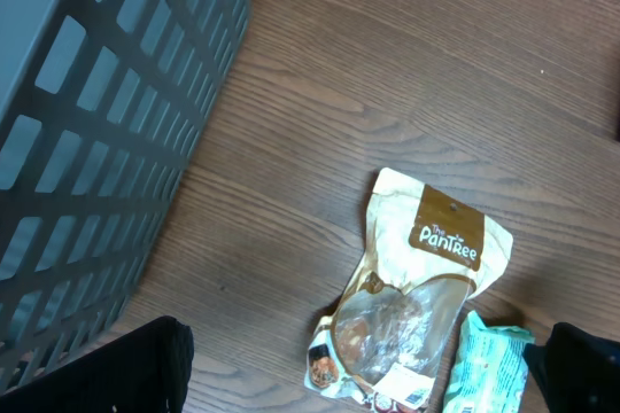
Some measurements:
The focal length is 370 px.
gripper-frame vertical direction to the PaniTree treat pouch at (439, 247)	Down.
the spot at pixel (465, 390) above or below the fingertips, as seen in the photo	Below.
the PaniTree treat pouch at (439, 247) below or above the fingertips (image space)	Above.
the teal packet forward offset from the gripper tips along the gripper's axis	18.0 cm.
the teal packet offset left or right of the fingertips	Right by 12.0 cm.
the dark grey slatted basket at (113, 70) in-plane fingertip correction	Left by 11.3 cm and up by 5.5 cm.
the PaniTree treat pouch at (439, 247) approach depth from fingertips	21.1 cm.
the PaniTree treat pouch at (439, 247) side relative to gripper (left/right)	Right.
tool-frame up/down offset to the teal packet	Down by 22.5 cm.
